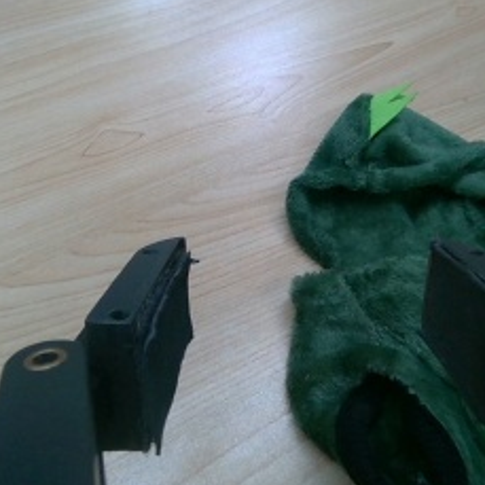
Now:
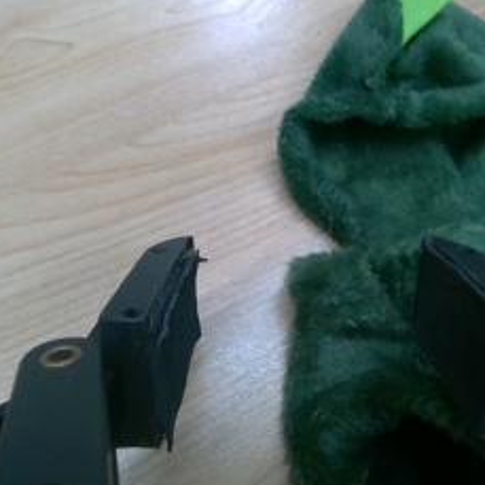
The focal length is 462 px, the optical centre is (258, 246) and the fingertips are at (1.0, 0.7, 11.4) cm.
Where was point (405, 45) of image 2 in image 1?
[371, 139]
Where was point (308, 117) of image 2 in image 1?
[306, 185]
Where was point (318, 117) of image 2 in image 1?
[313, 185]
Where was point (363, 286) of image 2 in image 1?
[340, 293]
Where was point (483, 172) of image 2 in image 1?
[431, 224]
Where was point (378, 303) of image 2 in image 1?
[350, 305]
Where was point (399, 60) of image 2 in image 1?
[367, 148]
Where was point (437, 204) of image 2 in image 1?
[395, 245]
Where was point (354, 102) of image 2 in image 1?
[337, 175]
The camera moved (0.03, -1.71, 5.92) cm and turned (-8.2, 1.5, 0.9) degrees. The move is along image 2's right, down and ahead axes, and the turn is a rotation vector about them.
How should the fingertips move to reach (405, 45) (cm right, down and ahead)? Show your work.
Same point in image 1: (371, 139)
Lens distortion: small
With the camera's turn undone = (371, 139) rotated by (8.2, -1.5, -0.9) degrees = (361, 66)
Parallax in x = 361 - 405 = -44 px
Pixels from centre = 361 - 258 = 103 px
Depth = (focal length * move right - pixels from centre * move ahead) / parallax = (462 * 0.03 - 103 * 5.92) / (-44) = (13.86 - 609.76) / (-44) = -595.9 / (-44) = 13.5 cm
Right of the camera = (x - centre x) * depth / focal length = (405 - 258) * 13.5 / 462 = 4.3 cm
Down from the camera = (y - centre y) * depth / focal length = (45 - 246) * 13.5 / 462 = -5.9 cm
Offset = (right, down, depth) - fingertips = (4.3, -5.9, 13.5) - (1.0, 0.7, 11.4) = (3.3, -6.6, 2.1) cm
Would closing now pinch that exact spot? no
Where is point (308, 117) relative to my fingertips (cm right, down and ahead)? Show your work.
Same point in image 1: (306, 185)
Lens distortion: small
With the camera's turn undone = (306, 185) rotated by (8.2, -1.5, -0.9) degrees = (294, 115)
Parallax in x = 294 - 308 = -14 px
Pixels from centre = 294 - 258 = 36 px
Depth = (focal length * move right - pixels from centre * move ahead) / parallax = (462 * 0.03 - 36 * 5.92) / (-14) = (13.86 - 213.12) / (-14) = -199.26 / (-14) = 14.2 cm
Right of the camera = (x - centre x) * depth / focal length = (308 - 258) * 14.2 / 462 = 1.5 cm
Down from the camera = (y - centre y) * depth / focal length = (117 - 246) * 14.2 / 462 = -4.0 cm
Offset = (right, down, depth) - fingertips = (1.5, -4.0, 14.2) - (1.0, 0.7, 11.4) = (0.5, -4.7, 2.8) cm
Would closing now pinch that exact spot? no
